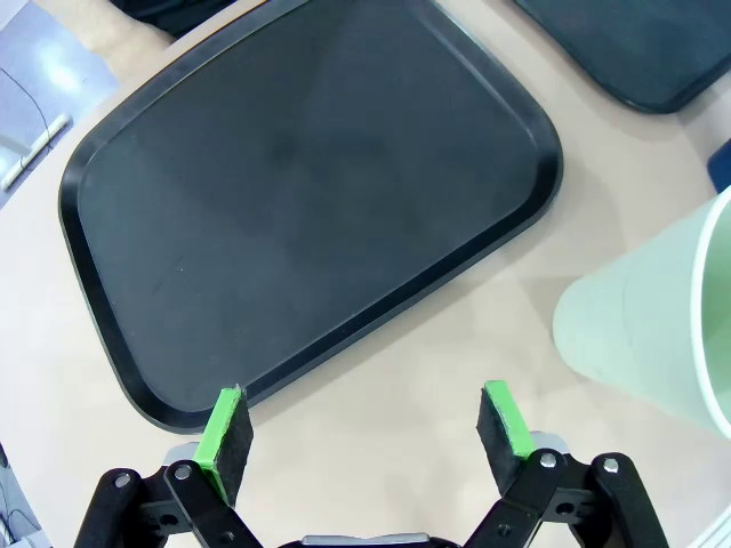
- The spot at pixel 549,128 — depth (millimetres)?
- About 239 millimetres
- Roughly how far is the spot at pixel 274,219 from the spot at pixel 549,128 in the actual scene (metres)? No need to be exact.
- About 0.19 metres
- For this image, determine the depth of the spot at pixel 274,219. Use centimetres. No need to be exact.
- About 27 centimetres
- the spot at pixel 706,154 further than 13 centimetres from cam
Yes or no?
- Yes
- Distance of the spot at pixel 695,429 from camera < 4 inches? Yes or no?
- No
